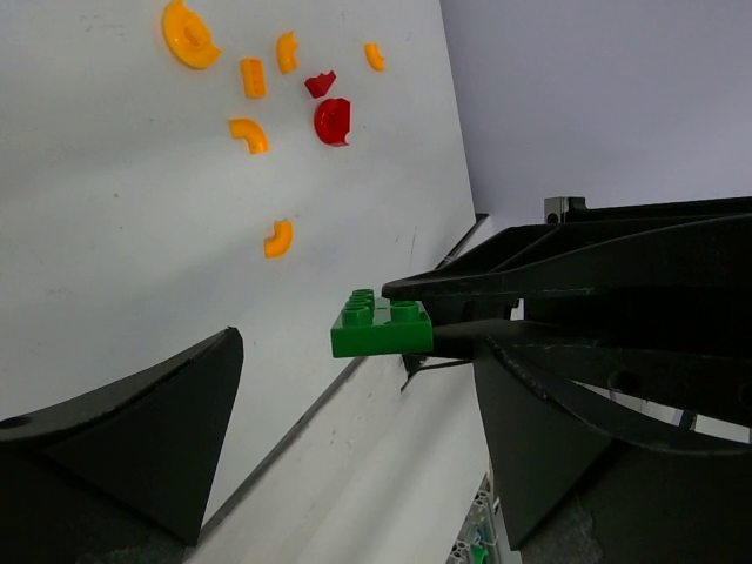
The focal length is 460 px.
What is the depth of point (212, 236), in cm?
39.1
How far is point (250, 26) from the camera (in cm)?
41.1
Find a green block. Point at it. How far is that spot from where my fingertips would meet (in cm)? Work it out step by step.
Where the fingertips would meet: pixel (356, 339), depth ≈ 14.9 cm
Green block: pixel (382, 327), depth ≈ 14.0 cm
Forward = object depth - fingertip depth = 14.0 - 14.9 = -0.9 cm
Right of the fingertips ≈ 0.8 cm
Down from the fingertips ≈ -0.5 cm
Distance = sqrt(forward^2 + right^2 + down^2) = sqrt((-0.9)^2 + 0.8^2 + (-0.5)^2) = 1.3 cm
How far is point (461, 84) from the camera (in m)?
0.790
